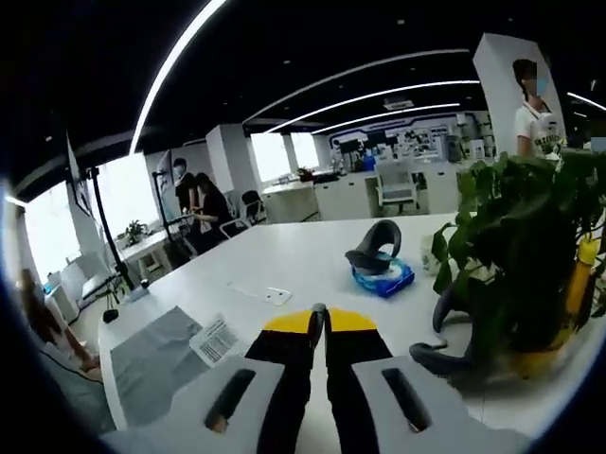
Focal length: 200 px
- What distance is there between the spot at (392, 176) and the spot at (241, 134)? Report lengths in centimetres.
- about 379.9 centimetres
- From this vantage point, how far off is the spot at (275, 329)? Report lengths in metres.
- about 0.082 metres
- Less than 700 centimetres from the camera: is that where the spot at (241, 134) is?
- yep
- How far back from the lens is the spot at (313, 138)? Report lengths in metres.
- about 5.855 metres
